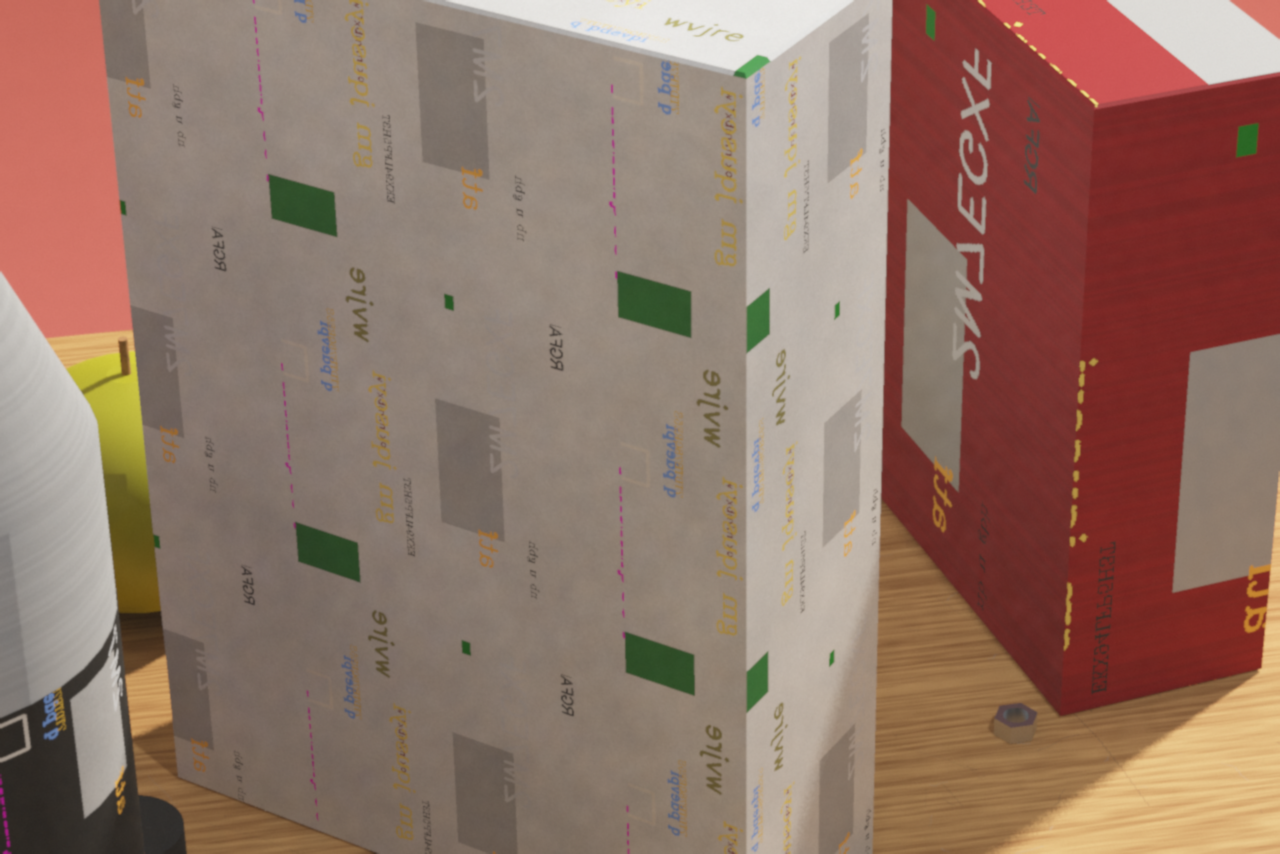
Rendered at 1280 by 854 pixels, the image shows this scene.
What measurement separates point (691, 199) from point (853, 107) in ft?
0.15

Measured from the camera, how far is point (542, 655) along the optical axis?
762 mm

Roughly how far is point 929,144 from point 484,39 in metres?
0.21

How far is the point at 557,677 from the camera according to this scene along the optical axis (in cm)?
76.3

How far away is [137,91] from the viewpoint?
0.75 m

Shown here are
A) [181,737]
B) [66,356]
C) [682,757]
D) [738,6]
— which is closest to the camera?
[738,6]

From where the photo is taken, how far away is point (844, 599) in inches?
30.17

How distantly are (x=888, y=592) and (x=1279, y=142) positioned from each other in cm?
17.6

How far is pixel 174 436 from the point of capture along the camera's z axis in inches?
31.27

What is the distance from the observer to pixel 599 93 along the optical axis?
0.68 metres

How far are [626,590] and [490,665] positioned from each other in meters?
0.05

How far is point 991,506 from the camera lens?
2.891ft

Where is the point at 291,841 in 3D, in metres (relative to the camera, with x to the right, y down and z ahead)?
(-0.082, 0.098, 0.828)

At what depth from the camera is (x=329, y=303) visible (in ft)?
2.46

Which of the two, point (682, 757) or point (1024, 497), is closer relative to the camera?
point (682, 757)

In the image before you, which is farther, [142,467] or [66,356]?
[66,356]

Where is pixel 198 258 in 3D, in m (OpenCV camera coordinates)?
(-0.096, -0.037, 0.764)

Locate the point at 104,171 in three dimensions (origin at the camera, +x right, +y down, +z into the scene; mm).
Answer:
(-419, -200, 2736)

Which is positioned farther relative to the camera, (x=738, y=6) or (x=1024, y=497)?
(x=1024, y=497)

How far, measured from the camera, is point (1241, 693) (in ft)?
2.87

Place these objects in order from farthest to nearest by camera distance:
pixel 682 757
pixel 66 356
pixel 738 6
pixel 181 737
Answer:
pixel 66 356
pixel 181 737
pixel 682 757
pixel 738 6

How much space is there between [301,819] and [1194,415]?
0.23 m

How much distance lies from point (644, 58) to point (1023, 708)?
252mm
